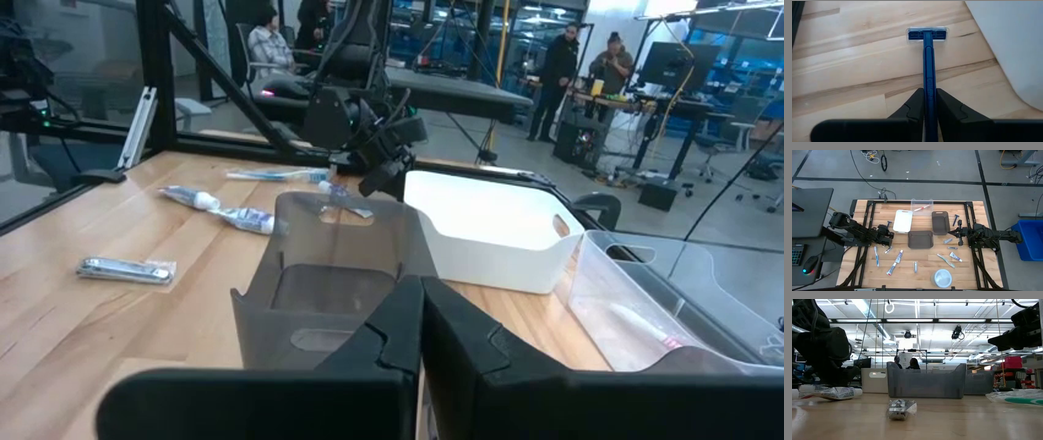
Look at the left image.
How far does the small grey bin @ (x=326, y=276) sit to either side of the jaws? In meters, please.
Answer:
For the small grey bin @ (x=326, y=276): 0.076 meters to the left.
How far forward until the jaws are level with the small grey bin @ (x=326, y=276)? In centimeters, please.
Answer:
About 27.5 centimeters, forward only.
